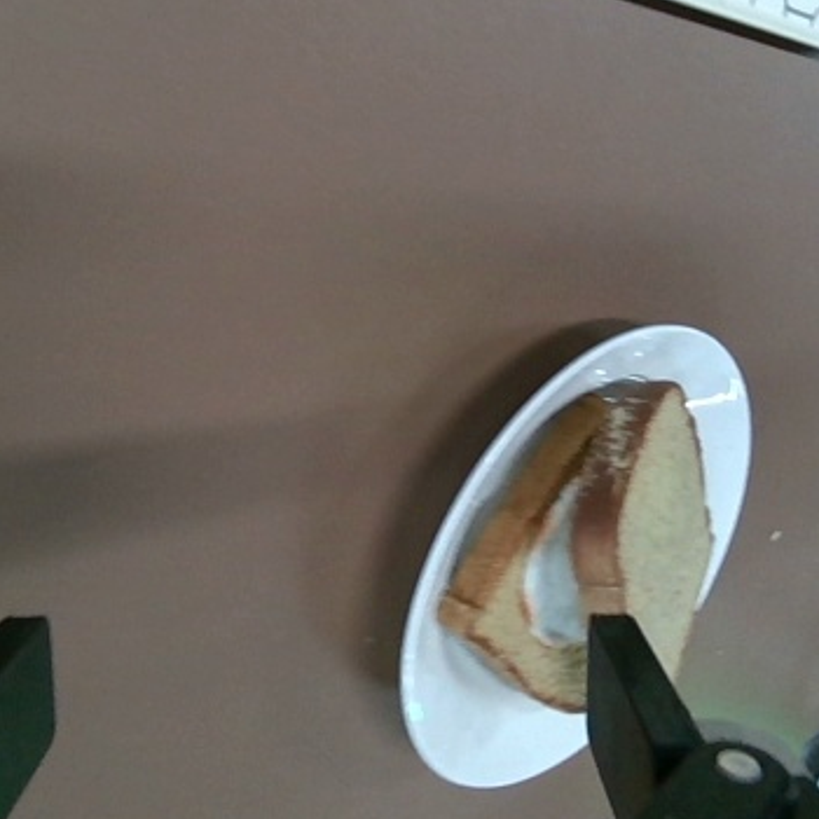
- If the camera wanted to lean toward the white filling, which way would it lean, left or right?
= right
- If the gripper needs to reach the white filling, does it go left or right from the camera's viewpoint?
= right
